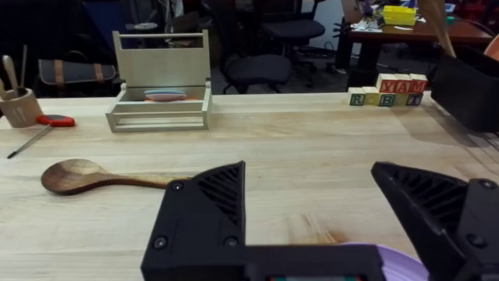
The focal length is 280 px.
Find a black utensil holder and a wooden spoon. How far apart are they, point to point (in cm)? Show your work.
Black utensil holder: pixel (465, 85), depth ~ 46.9 cm
Wooden spoon: pixel (73, 176), depth ~ 42.9 cm
Difference across the image ~ 64.0 cm
Depth difference = 46.9 - 42.9 = 4.0 cm
Distance = sqrt(difference across the image**2 + depth difference**2) = sqrt(64.0**2 + 4.0**2) = 64.1 cm
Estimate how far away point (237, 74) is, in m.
1.855
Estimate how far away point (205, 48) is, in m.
0.577
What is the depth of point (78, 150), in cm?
50.0
